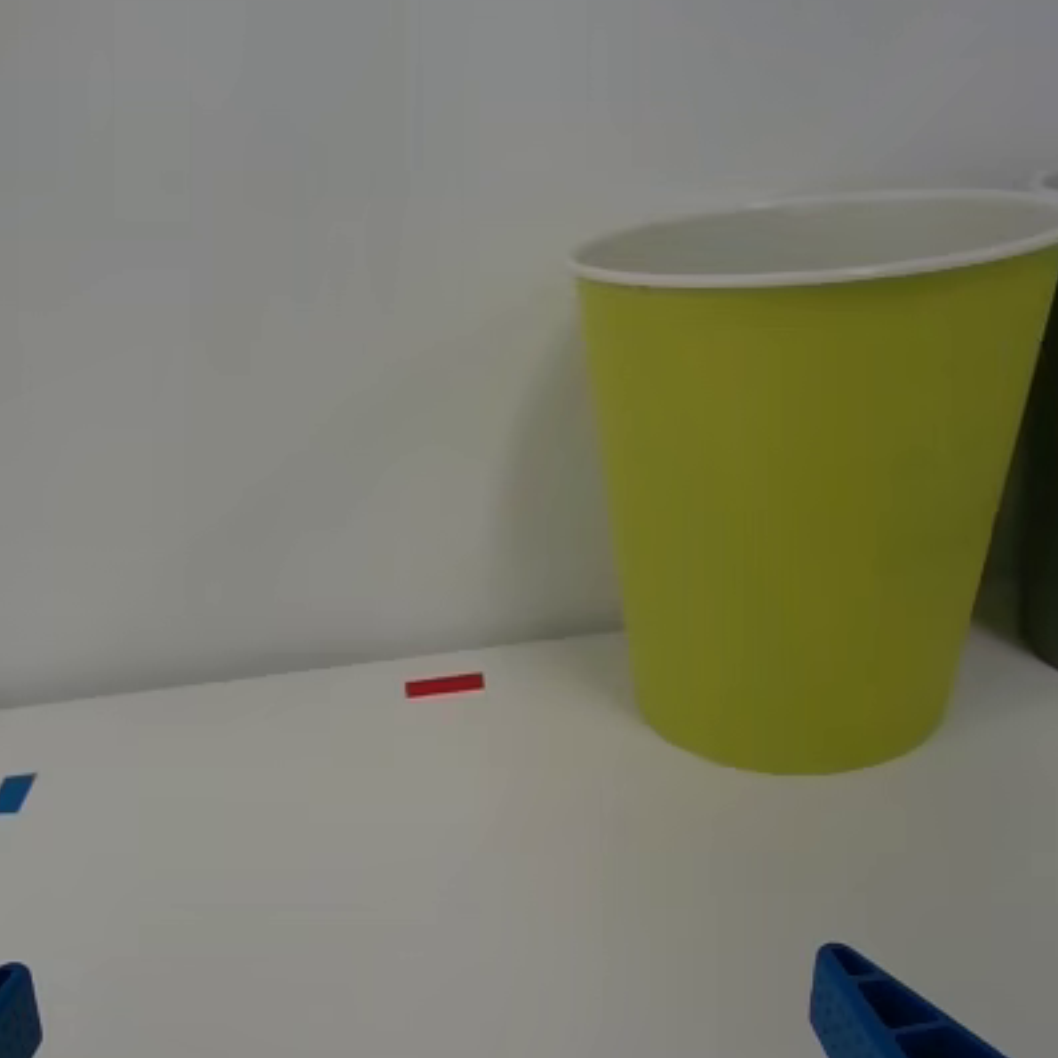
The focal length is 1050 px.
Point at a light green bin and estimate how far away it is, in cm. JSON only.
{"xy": [803, 494], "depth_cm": 40.9}
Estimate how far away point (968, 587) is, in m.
0.457
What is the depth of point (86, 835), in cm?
51.5
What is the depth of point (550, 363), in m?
0.571
